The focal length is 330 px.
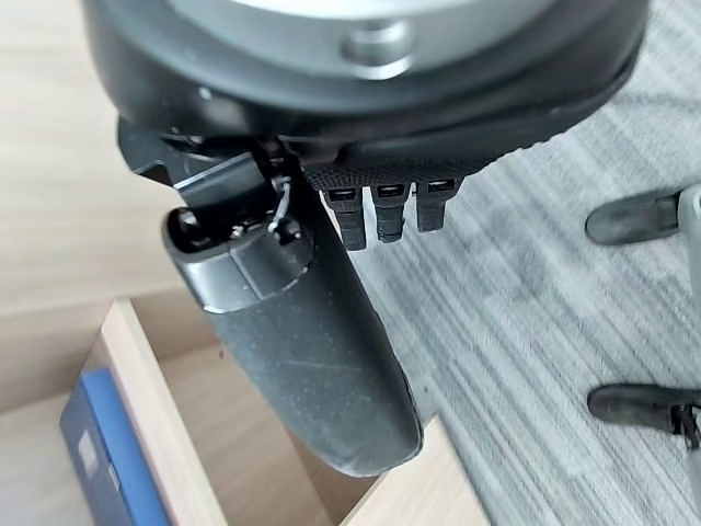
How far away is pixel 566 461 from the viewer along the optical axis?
22.18 inches

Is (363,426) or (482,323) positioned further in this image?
(482,323)

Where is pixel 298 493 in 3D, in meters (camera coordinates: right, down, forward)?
(-0.107, 0.465, 0.697)

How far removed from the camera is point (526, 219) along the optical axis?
22.27 inches

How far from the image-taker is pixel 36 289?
0.331 metres

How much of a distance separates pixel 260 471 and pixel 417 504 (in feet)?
1.040

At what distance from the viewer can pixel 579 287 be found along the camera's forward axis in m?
0.538

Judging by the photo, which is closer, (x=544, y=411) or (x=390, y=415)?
(x=390, y=415)

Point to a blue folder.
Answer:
(104, 461)

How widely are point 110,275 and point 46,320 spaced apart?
3.42 inches

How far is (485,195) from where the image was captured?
595 millimetres

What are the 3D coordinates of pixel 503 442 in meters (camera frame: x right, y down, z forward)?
(0.283, 0.311, 0.607)

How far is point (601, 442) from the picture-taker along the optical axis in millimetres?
541

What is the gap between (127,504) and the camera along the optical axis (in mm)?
383

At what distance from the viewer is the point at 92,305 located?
38.9cm

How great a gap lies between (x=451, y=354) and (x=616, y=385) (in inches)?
10.00

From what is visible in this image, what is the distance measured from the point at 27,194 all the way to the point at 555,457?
2.581 feet

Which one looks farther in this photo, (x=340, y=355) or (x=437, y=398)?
(x=437, y=398)
